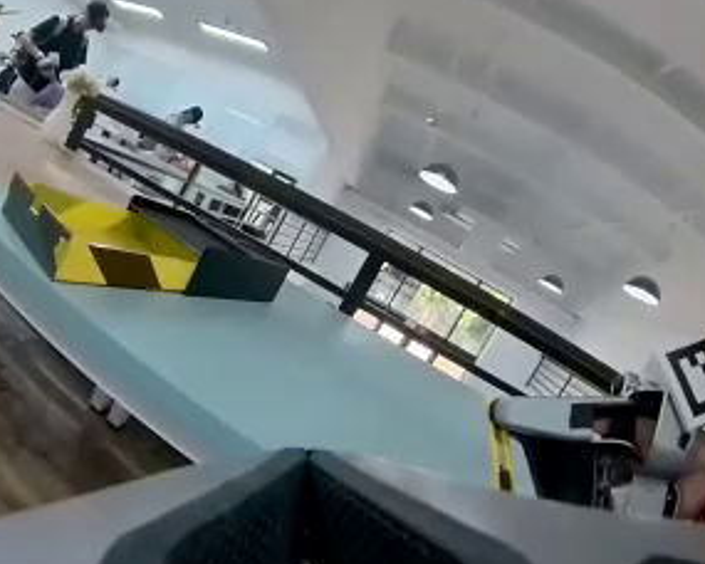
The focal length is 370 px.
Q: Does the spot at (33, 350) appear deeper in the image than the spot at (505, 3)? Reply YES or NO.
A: NO
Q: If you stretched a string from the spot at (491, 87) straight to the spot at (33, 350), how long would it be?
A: roughly 4.9 metres
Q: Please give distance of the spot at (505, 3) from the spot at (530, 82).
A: roughly 1.1 metres
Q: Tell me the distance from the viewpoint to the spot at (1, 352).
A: roughly 1.0 metres
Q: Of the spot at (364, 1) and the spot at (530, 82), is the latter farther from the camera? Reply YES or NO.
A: YES
